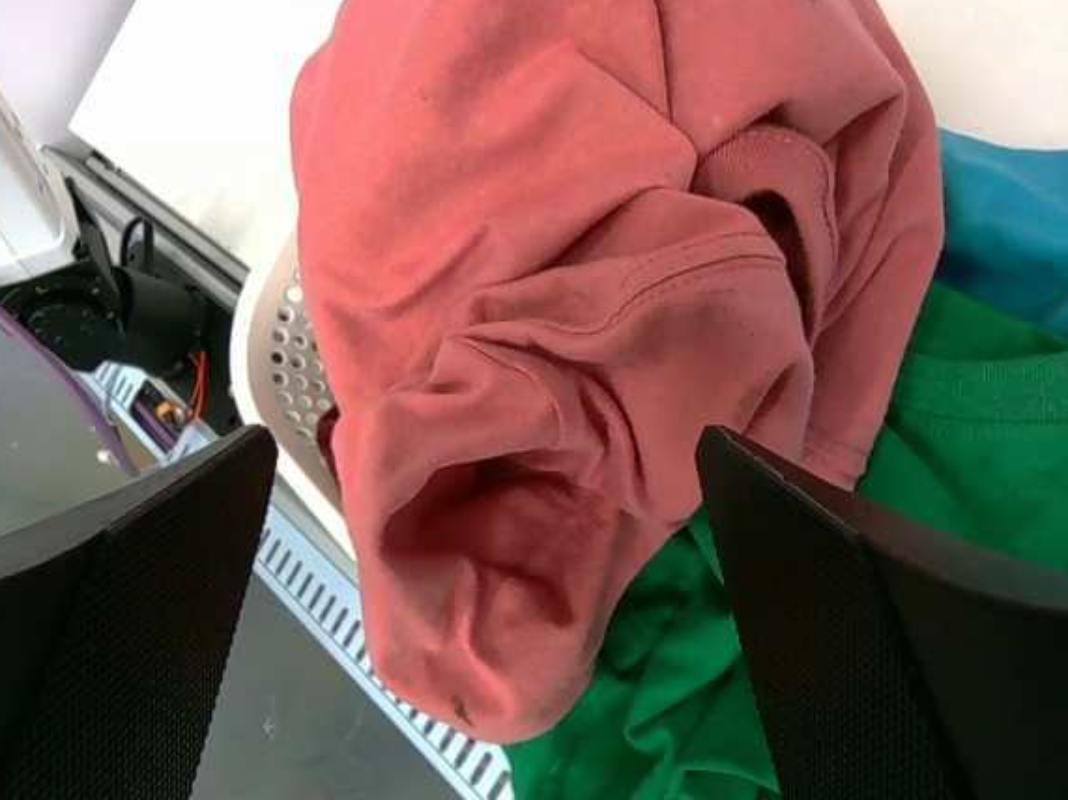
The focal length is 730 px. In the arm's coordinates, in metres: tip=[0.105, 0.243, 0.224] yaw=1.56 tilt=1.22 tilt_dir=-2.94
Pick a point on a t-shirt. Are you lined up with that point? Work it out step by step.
T-shirt: at (1014, 200)
Going straight down, the gripper lands at: (564, 460)
Error right in the picture ≈ 0.114 m
Error up in the picture ≈ 0.081 m
Picture right, in the arm's axes = (cos(yaw), sin(yaw)) = (cos(1.56), sin(1.56)) = (0.011, 1.000)
Picture up, in the arm's axes = (-sin(yaw), cos(yaw)) = (-1.000, 0.011)
Move = error right × picture right + error up × picture up = 0.114 × (0.011, 1.000) + 0.081 × (-1.000, 0.011) = (-0.080, 0.115) m
Target = tip + move = (0.105, 0.243) + (-0.080, 0.115) = (0.025, 0.358) m
Length of the move = √((-0.080)² + 0.115²) = 0.140 m
Lined up (within 0.02 m)? 0.140 ≥ 0.02, so no
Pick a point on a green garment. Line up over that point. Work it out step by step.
Green garment: at (977, 455)
Going straight down, the gripper lands at: (564, 460)
Error right in the picture ≈ 0.091 m
Error up in the picture ≈ 0.003 m
Picture right, in the arm's axes = (cos(yaw), sin(yaw)) = (cos(1.56), sin(1.56)) = (0.011, 1.000)
Picture up, in the arm's axes = (-sin(yaw), cos(yaw)) = (-1.000, 0.011)
Move = error right × picture right + error up × picture up = 0.091 × (0.011, 1.000) + 0.003 × (-1.000, 0.011) = (-0.002, 0.091) m
Target = tip + move = (0.105, 0.243) + (-0.002, 0.091) = (0.103, 0.334) m
Length of the move = √((-0.002)² + 0.091²) = 0.091 m
Already lined up (within 0.02 m)? 0.091 ≥ 0.02, so no
